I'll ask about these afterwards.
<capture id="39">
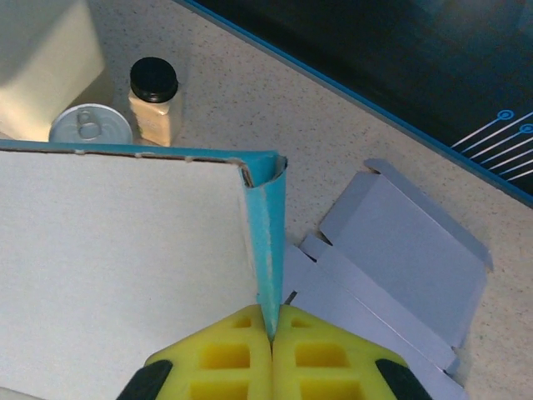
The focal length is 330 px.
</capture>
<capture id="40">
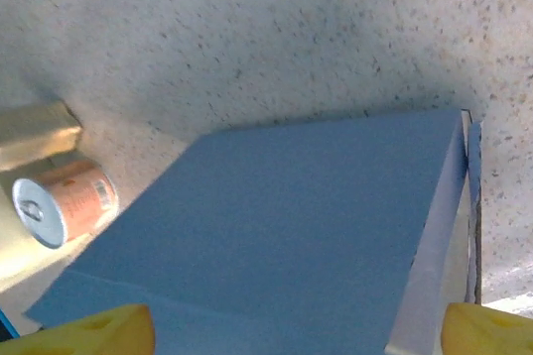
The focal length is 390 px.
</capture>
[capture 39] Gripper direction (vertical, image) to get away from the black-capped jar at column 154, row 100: down.
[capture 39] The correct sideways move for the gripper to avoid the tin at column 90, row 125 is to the right.
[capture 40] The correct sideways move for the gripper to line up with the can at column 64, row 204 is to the left.
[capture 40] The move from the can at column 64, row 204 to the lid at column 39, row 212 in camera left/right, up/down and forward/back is 0.035 metres left, 0.009 metres down and 0.018 metres forward.
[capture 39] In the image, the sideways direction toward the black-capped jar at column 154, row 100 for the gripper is left.
